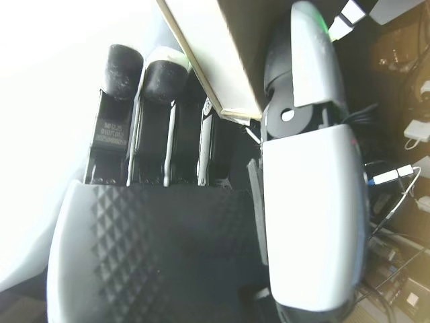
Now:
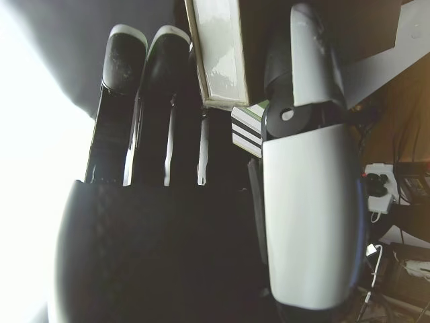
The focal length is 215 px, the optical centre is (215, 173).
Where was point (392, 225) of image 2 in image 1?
[425, 156]
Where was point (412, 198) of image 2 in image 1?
out of view
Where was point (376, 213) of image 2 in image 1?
[414, 140]
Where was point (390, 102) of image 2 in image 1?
out of view
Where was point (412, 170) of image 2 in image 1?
out of view
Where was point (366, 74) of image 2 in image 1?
out of view
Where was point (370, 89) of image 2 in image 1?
out of view
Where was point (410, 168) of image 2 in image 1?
out of view
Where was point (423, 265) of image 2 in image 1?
out of view
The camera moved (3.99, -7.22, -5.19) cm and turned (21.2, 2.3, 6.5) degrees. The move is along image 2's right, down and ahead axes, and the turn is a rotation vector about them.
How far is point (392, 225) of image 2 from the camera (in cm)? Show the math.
In image 1: (425, 156)
Lens distortion: too large to triangulate
Depth by eye ~ 77.8 cm
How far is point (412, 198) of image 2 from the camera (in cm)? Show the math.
In image 1: out of view, so can't triangulate
Depth by eye ~ 66.7 cm
